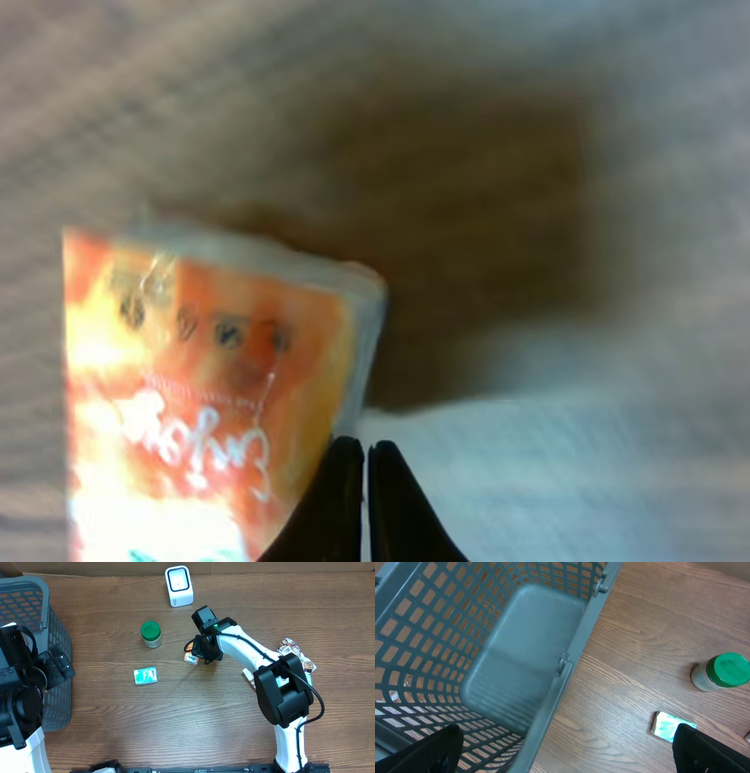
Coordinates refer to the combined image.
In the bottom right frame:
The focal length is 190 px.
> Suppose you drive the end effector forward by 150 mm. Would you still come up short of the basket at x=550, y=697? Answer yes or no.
No.
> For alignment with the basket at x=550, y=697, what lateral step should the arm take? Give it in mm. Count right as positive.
-11
